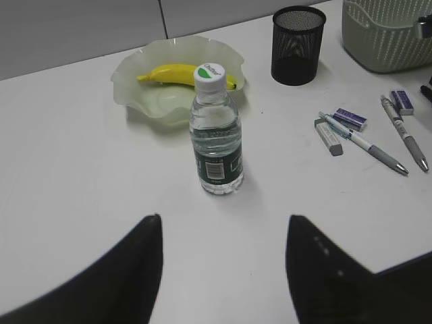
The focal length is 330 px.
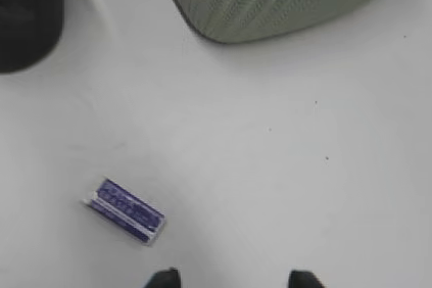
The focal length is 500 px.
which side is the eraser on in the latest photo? left
